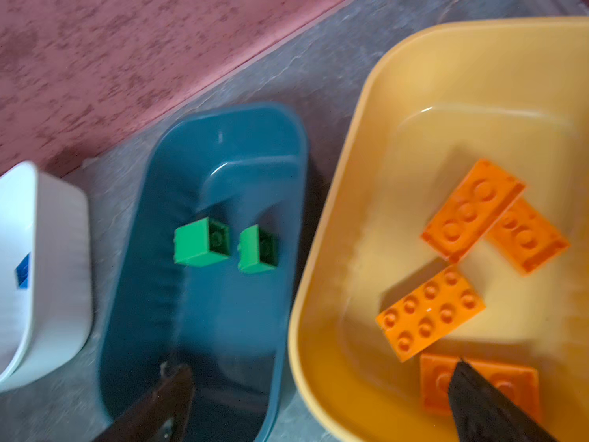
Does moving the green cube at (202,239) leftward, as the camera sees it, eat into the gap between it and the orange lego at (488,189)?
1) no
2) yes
1
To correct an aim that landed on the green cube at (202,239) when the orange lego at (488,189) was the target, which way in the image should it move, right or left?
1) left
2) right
2
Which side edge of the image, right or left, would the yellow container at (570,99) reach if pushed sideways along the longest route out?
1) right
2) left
2
